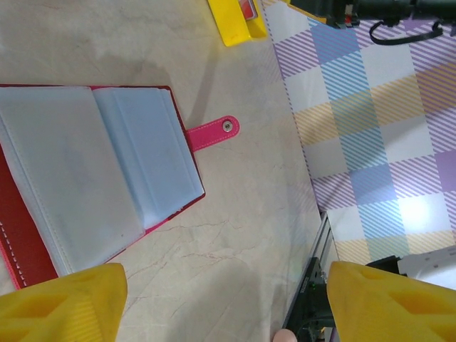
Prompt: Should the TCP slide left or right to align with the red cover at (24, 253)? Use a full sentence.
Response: Compared with the jaws, the red cover is off to the left.

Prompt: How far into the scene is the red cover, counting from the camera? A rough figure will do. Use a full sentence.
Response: The range from the camera to the red cover is 0.13 m.

